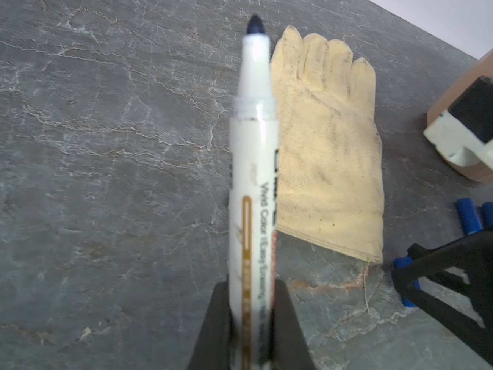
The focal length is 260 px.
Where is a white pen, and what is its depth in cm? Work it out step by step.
Pixel: (252, 125)
Opposite edges: (229, 199), (276, 199)
Apparent size = 276 - 229 = 47 px
True size: about 1.2 cm
Depth = focal length * true size / apparent size = 260 * 1.2 / 47 = 6.6 cm
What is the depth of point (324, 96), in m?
0.275
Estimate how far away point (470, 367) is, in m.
0.197
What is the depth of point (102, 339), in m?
0.138
